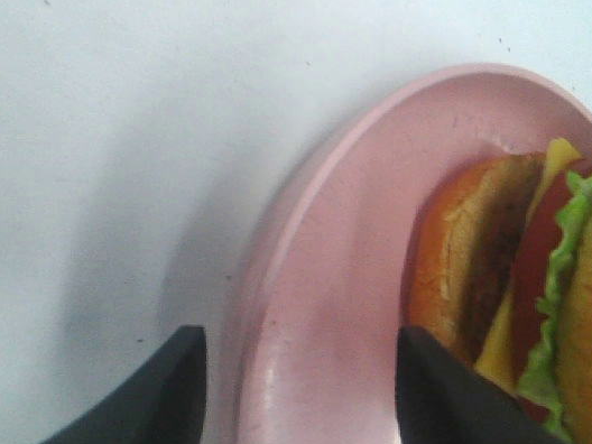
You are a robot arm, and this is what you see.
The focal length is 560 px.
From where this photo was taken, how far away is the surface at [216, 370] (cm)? approximately 16.4 cm
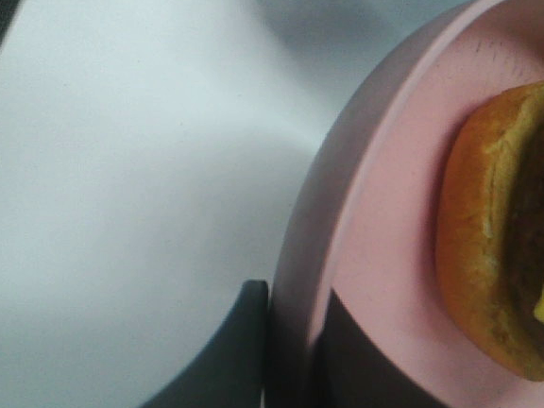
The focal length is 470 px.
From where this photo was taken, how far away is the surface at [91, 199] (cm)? approximately 23.6 cm
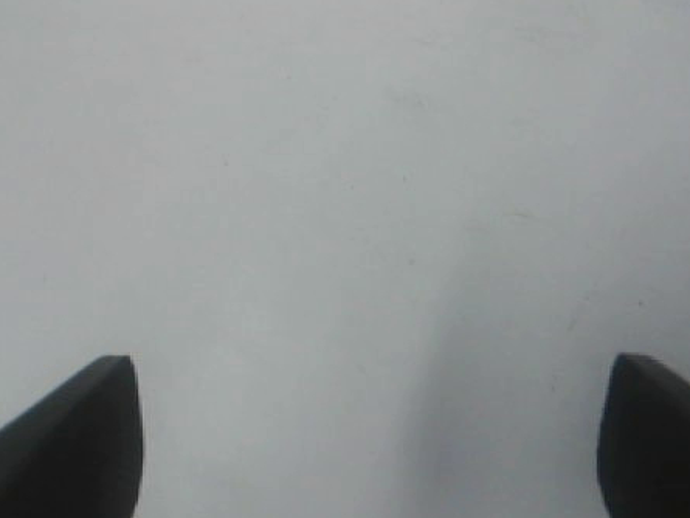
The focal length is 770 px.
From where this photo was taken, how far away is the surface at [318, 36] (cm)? approximately 30.0 cm
